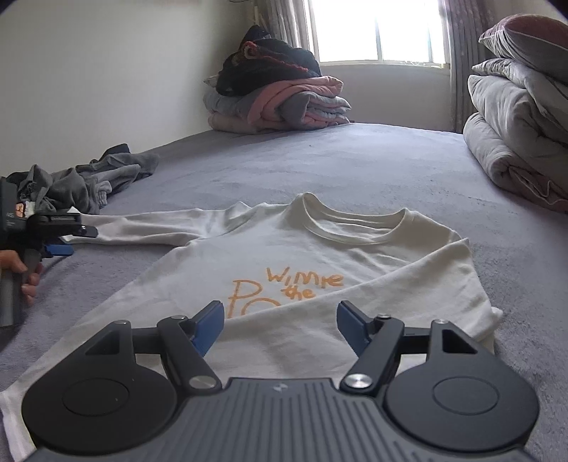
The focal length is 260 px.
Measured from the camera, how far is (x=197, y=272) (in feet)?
0.92

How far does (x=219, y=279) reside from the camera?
0.27 meters

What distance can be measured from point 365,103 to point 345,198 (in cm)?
219.3

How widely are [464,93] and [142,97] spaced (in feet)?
8.31

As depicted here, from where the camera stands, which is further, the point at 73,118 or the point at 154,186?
the point at 73,118

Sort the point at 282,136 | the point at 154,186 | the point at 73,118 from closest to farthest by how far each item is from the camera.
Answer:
the point at 154,186
the point at 282,136
the point at 73,118

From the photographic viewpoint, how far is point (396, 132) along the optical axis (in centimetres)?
102.7

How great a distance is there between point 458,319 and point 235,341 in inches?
7.26

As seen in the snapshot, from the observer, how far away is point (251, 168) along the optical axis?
63.8 cm

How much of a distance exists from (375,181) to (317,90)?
871 millimetres

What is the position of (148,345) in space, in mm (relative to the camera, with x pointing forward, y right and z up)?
(81, -47, -37)

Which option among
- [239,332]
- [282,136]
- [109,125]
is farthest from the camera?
[109,125]

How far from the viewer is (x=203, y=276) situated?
0.28 metres

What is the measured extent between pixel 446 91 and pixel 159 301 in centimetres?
247.3

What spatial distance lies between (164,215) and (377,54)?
255.8 cm

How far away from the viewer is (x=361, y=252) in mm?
285

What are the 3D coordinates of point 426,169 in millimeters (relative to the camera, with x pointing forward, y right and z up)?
(542, 348, 170)

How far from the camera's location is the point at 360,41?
6.384 ft

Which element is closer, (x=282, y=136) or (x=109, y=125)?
(x=282, y=136)

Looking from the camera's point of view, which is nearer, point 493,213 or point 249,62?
point 493,213

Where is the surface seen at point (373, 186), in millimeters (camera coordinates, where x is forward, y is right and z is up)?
(465, 175, 103)

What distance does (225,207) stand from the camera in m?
0.43

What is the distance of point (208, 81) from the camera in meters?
1.45
